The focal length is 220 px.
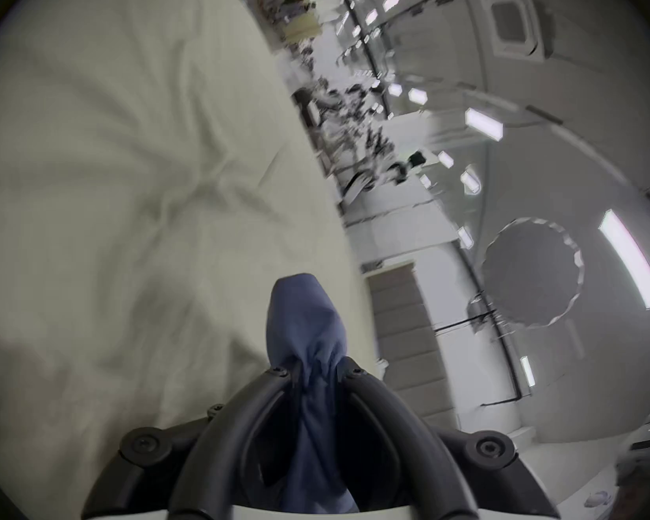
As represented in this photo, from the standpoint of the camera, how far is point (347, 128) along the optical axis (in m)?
4.219

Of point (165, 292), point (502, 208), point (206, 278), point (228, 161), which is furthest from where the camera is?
point (502, 208)

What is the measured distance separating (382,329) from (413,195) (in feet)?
10.709

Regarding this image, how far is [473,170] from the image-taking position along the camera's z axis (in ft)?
22.352

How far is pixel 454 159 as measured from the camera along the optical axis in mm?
7433

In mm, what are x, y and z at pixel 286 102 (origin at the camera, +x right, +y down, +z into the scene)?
(-128, -528, 621)

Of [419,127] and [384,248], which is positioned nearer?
[384,248]

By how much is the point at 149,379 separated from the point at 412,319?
129.6 centimetres

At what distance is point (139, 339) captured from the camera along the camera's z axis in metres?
0.085

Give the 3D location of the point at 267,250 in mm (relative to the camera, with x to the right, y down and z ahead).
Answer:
(-69, -11, 263)

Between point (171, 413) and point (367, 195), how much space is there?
4.488 m

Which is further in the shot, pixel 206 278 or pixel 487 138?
pixel 487 138

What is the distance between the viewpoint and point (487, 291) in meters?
1.362

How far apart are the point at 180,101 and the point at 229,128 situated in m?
0.089

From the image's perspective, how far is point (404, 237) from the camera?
3172 millimetres

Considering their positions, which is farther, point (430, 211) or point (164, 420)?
point (430, 211)

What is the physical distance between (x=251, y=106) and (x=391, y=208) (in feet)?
12.215

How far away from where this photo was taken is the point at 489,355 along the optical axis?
18.083ft

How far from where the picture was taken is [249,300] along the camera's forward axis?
0.199 meters

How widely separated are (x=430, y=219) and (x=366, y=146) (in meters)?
1.506

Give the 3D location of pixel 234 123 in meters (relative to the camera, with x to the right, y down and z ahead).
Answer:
(-0.118, -0.178, 0.241)

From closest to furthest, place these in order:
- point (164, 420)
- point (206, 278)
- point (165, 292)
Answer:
point (164, 420)
point (165, 292)
point (206, 278)

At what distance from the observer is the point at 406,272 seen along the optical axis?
1.442m
